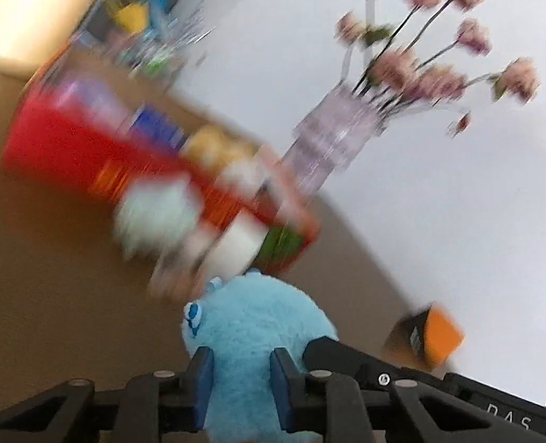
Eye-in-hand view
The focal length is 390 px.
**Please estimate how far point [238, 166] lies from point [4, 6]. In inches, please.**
15.4

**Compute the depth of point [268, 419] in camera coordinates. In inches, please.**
5.2

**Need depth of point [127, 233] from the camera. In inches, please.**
11.4

